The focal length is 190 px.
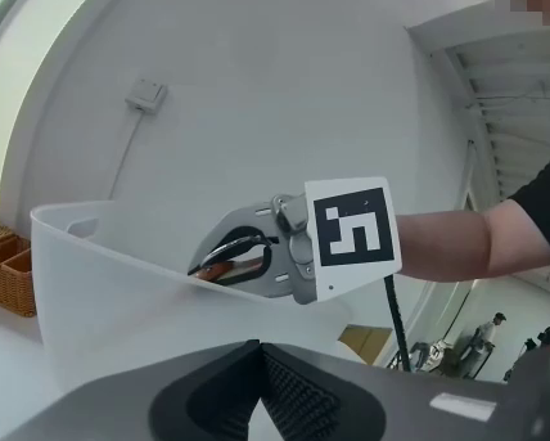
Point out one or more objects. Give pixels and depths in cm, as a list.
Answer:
- container wall (103, 297): 11.2 cm

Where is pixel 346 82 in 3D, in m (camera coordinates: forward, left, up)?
(0.697, -0.288, 0.557)

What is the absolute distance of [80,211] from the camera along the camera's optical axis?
0.184 metres

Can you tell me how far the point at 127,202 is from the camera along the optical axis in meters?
0.463

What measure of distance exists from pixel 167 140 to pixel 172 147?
24 mm

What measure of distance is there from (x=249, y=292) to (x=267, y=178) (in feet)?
1.629

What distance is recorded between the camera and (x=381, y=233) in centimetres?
13.1

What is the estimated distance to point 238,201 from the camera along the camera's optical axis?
0.600 metres

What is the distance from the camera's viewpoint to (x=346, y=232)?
0.454ft

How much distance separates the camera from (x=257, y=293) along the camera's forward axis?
17.6 centimetres

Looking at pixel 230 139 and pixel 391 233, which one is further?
pixel 230 139

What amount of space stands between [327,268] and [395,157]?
0.970 metres

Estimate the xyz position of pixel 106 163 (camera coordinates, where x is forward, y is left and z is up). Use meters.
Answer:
(0.421, 0.455, 0.172)

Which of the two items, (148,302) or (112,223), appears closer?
(148,302)

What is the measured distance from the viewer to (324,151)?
27.61 inches

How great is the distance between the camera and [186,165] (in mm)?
523

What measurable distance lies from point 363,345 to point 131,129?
5.003ft

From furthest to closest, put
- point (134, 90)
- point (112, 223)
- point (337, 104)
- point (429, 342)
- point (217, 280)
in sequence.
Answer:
point (429, 342), point (337, 104), point (134, 90), point (112, 223), point (217, 280)
